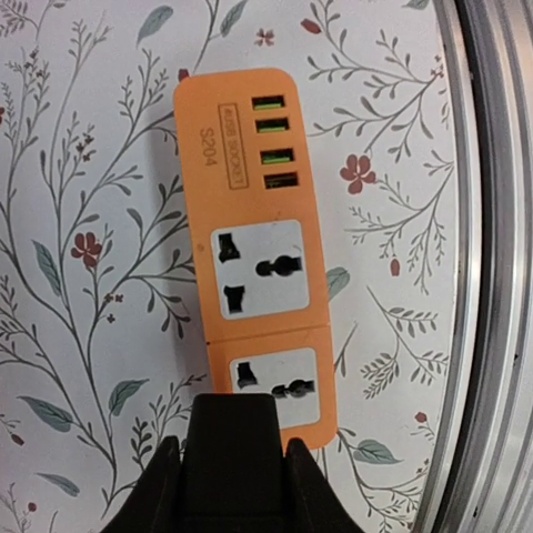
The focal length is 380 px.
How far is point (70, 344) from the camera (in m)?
0.168
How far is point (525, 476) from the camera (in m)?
0.191
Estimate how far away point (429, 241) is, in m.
0.174
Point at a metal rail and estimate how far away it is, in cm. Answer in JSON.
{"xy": [519, 267], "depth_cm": 17.9}
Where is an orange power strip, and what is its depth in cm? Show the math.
Pixel: (255, 200)
Edge pixels: (195, 270), (322, 253)
Size in pixels = √((322 − 195)² + (270 − 253)²) = 128 px
True size ≈ 4.8 cm
Distance from the camera = focal length × true size / size in pixels = 380 × 4.8 / 128 = 14.2 cm
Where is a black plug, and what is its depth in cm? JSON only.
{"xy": [231, 456], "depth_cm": 8.2}
